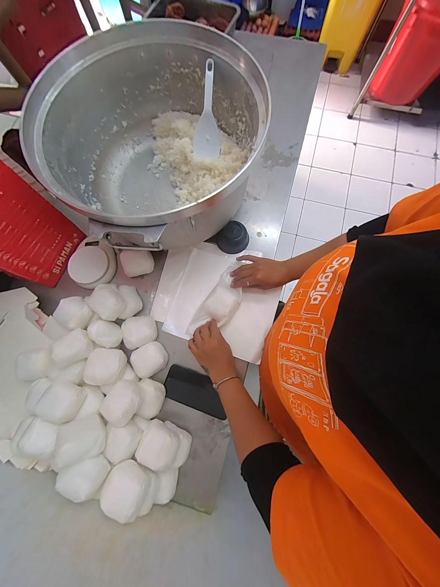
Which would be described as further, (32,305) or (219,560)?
(32,305)

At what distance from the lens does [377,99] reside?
1.532m

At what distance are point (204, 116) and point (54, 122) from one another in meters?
0.324

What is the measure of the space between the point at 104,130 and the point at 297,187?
4.464 ft

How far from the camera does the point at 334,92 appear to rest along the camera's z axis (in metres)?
1.705

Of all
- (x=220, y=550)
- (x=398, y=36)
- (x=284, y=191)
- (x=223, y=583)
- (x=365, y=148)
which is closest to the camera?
(x=223, y=583)

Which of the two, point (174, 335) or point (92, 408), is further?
point (174, 335)

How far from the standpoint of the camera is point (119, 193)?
1.985 ft

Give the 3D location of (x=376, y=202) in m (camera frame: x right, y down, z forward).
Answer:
(1.098, -0.639, 1.451)

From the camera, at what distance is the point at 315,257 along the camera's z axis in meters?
0.476

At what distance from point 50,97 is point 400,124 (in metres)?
2.247

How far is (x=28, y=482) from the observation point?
0.414 meters

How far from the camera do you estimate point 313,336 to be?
239 millimetres

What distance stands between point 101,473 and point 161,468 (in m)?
0.112

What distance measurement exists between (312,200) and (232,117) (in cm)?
119.2

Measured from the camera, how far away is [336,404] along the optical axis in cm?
17.6

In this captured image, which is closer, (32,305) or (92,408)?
(92,408)

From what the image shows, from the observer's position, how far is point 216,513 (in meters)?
0.460

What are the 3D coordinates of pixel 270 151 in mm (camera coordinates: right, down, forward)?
(163, -456, 666)

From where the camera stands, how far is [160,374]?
0.520m

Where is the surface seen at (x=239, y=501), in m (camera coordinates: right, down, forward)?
(0.047, 0.509, 0.507)

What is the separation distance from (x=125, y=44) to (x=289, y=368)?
74.3 centimetres

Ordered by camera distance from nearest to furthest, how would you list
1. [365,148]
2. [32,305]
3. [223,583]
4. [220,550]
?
[223,583] < [220,550] < [32,305] < [365,148]
